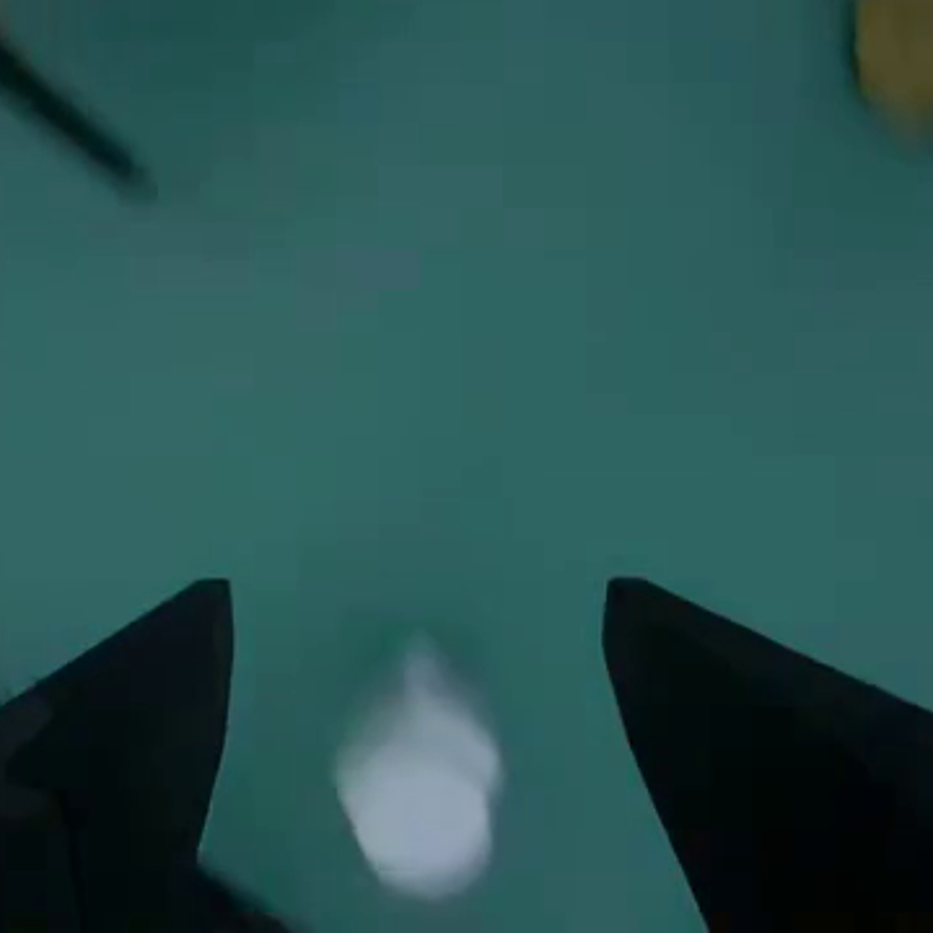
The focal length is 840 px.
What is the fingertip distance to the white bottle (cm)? I'd put it at 24.2 cm.
